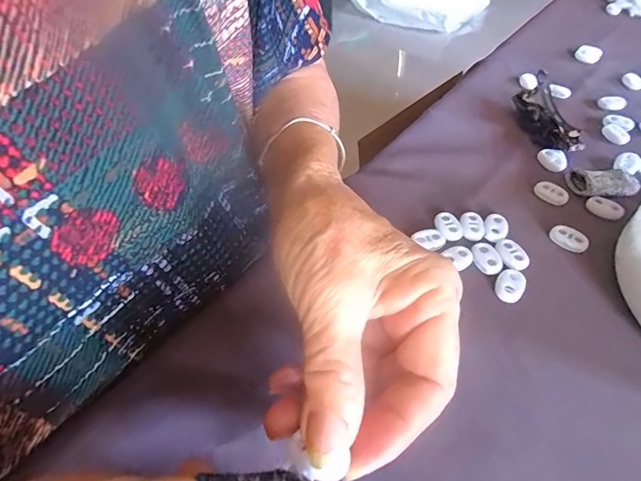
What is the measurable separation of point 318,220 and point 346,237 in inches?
0.52

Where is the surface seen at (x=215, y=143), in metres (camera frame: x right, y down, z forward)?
(-0.053, -0.049, 0.196)

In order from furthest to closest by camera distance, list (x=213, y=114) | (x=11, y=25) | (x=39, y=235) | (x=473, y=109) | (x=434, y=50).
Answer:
(x=434, y=50), (x=473, y=109), (x=213, y=114), (x=39, y=235), (x=11, y=25)

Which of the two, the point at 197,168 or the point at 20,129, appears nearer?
the point at 20,129

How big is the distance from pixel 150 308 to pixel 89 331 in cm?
2.9

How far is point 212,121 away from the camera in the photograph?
19.0cm

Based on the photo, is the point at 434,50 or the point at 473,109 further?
the point at 434,50

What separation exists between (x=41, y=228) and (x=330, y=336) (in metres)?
0.115

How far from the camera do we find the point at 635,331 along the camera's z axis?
0.655 ft

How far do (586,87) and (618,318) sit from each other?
0.261 m

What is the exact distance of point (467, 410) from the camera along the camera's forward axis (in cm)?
17.9

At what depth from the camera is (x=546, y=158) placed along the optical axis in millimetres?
288

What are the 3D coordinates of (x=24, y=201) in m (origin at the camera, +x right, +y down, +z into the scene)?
(-0.104, -0.014, 0.138)

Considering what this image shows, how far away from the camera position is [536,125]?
0.310 meters

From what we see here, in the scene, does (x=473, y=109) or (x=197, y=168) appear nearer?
(x=197, y=168)

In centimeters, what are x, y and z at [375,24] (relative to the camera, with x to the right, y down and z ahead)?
(24.4, -94.2, 166.2)

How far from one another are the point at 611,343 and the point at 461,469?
0.108 metres

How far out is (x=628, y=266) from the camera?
20.5 cm

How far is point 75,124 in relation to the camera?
0.142 meters

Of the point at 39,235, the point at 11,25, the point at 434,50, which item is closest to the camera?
the point at 11,25

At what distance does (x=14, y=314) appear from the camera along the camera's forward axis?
150 mm

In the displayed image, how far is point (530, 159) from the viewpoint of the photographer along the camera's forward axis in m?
0.294

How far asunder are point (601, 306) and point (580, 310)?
13 mm
